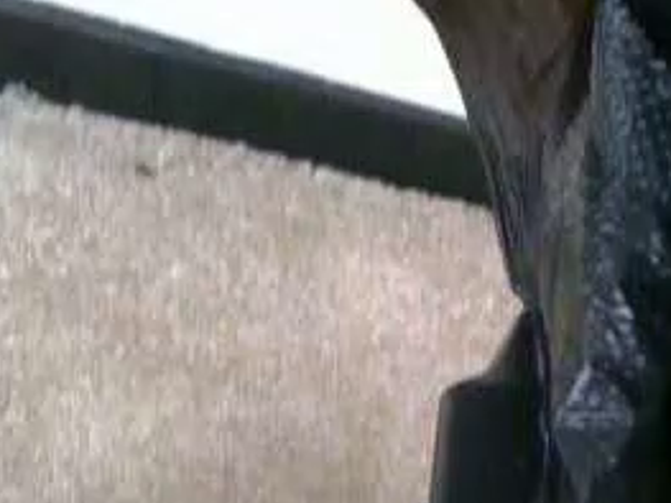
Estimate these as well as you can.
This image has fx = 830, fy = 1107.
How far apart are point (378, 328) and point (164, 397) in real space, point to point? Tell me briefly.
The estimated distance from point (164, 397) to point (378, 328) is 0.133 m.
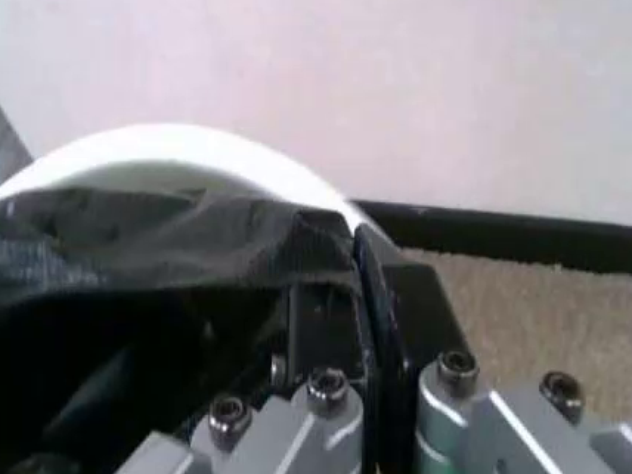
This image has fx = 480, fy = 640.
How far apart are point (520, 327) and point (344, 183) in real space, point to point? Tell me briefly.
The estimated distance from point (344, 183) to point (520, 327) is 0.223 m.
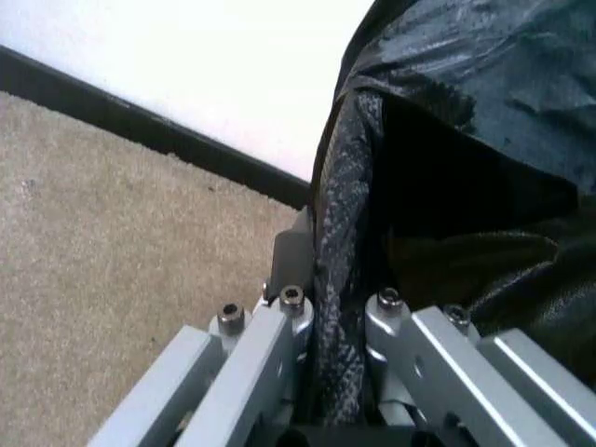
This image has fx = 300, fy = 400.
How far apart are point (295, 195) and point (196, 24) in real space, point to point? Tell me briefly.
The estimated distance from point (196, 24) to point (295, 195) is 0.266 m.
